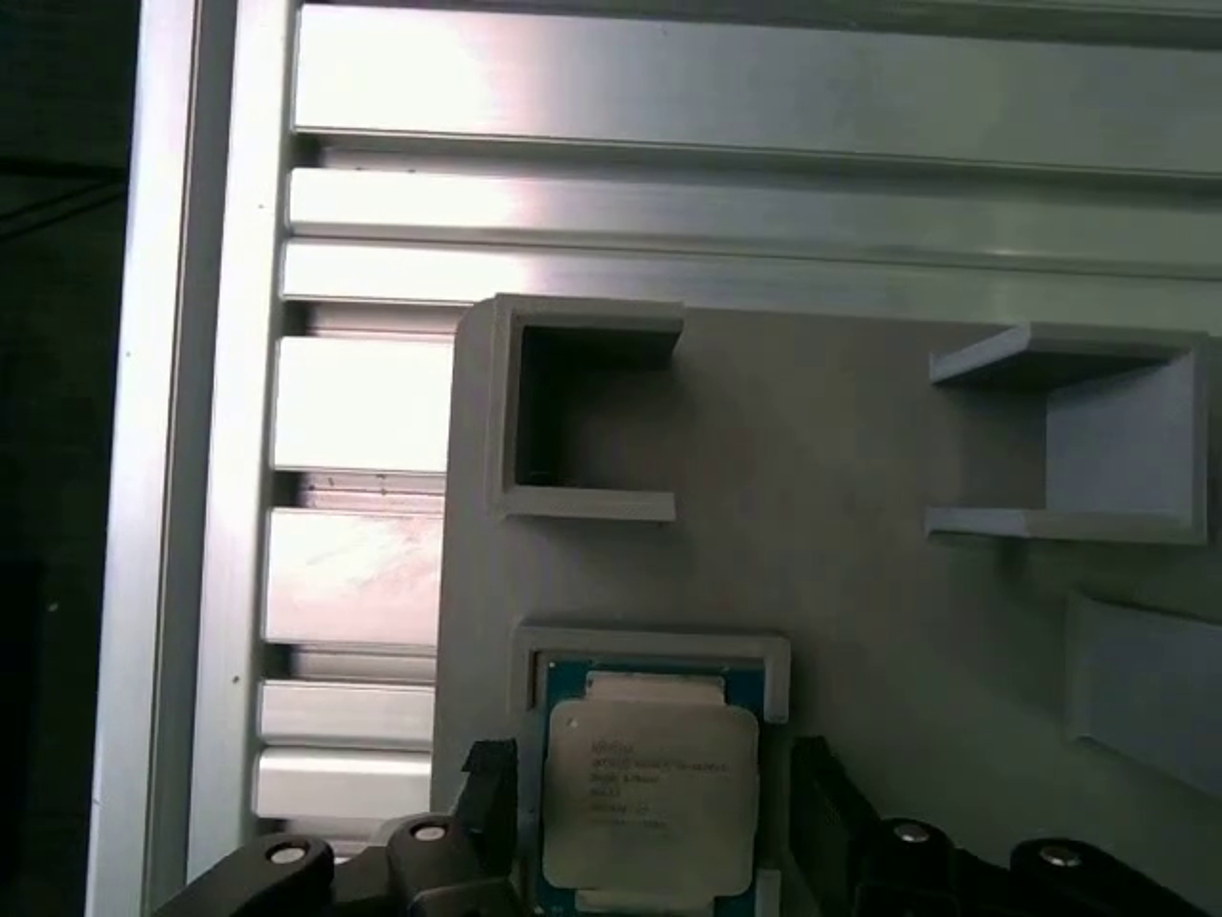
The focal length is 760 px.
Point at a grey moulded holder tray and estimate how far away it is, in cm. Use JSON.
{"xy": [1121, 390], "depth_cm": 14.6}
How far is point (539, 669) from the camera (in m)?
0.158
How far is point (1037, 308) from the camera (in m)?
0.179
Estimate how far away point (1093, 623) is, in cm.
16.5
